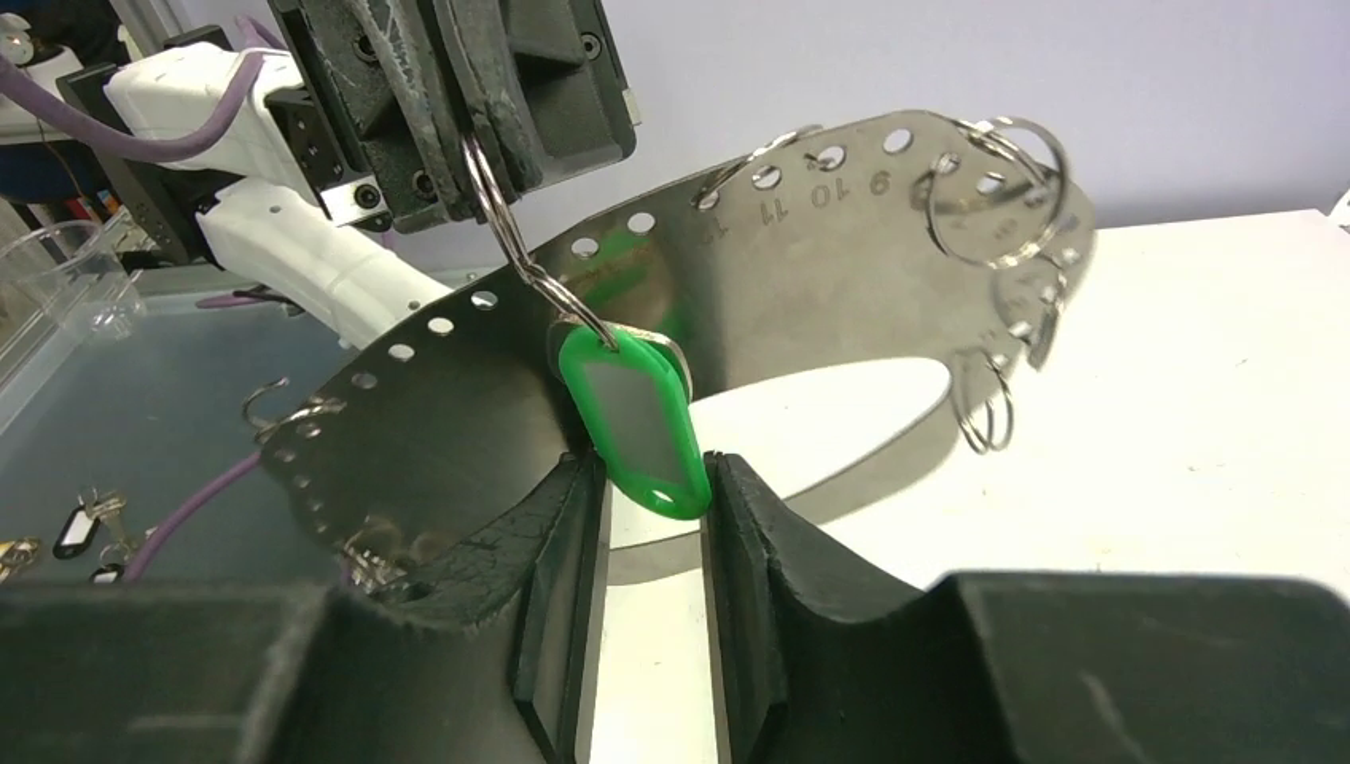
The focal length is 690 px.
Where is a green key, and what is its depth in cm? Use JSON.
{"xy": [637, 417], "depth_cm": 12.9}
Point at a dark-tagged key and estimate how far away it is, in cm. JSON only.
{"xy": [77, 526], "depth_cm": 49.7}
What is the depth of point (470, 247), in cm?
69.4
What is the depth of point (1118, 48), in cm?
57.0
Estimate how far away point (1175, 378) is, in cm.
53.0
